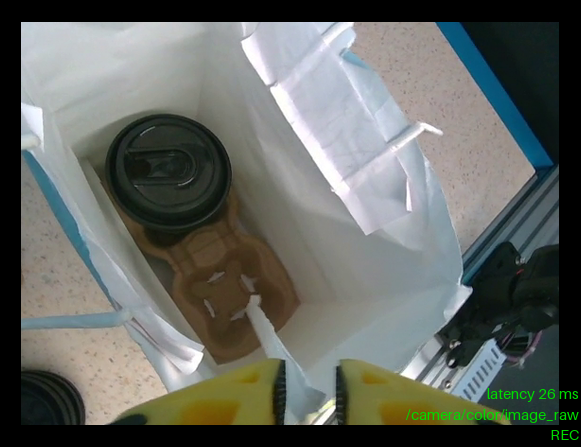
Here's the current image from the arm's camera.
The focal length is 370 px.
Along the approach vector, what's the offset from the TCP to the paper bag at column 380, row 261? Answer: Still 4.9 inches.
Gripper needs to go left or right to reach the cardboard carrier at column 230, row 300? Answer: I'd say left.
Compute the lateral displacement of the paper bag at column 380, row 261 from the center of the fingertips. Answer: Best guess: 1.7 inches right.
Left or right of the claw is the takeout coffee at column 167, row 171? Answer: Left, I think.
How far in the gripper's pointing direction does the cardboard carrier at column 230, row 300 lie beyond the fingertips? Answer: Estimated 9.4 inches.
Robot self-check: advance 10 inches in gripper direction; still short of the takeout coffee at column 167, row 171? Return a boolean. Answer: False
